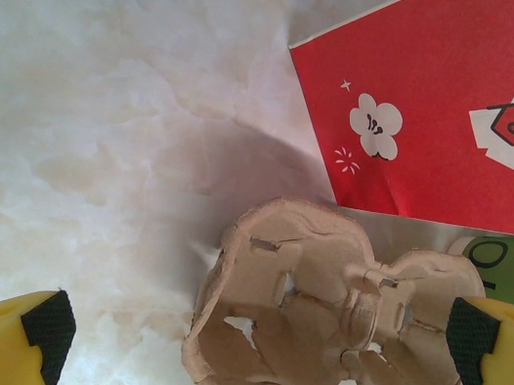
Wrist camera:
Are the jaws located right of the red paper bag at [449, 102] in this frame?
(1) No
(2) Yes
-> (1)
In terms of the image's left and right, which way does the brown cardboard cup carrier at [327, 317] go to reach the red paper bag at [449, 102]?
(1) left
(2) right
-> (2)
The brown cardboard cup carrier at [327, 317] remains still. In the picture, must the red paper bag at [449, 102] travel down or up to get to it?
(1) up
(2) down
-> (2)
